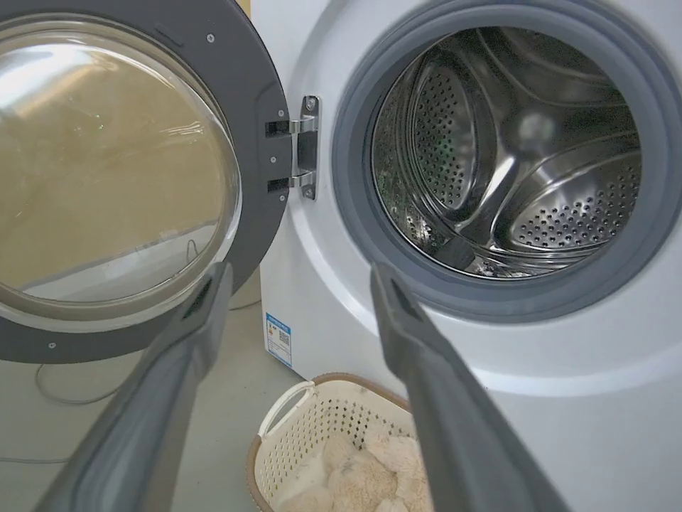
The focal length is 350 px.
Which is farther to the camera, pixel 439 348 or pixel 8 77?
pixel 8 77

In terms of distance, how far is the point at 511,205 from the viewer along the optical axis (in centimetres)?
73.0

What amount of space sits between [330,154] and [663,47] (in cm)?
32.3

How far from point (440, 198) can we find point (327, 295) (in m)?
0.399

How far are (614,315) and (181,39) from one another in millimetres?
490

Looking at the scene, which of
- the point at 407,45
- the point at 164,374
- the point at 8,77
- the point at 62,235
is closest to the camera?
the point at 164,374

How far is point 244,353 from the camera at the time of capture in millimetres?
785

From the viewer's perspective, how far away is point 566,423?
40.1 cm

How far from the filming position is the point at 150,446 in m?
0.056

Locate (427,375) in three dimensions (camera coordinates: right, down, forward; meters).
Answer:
(0.018, 0.025, 0.075)

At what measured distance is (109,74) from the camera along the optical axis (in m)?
0.280

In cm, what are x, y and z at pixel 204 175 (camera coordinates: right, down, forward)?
(-14.4, -8.6, 35.5)

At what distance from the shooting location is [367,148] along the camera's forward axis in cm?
48.0

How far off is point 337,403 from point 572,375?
13.07 inches

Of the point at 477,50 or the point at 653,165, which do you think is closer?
the point at 653,165

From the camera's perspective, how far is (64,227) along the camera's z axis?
303 millimetres

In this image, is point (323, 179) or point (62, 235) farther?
point (323, 179)

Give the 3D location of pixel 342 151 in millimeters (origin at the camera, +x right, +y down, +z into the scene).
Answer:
(1, -136, 458)

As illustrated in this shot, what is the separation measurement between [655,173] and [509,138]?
0.429 metres

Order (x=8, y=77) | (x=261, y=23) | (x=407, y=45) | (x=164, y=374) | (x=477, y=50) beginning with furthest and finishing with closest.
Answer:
(x=477, y=50)
(x=261, y=23)
(x=407, y=45)
(x=8, y=77)
(x=164, y=374)

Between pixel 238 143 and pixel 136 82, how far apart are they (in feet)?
0.416

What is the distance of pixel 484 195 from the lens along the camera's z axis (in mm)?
750

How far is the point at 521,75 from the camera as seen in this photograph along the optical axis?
2.053 ft
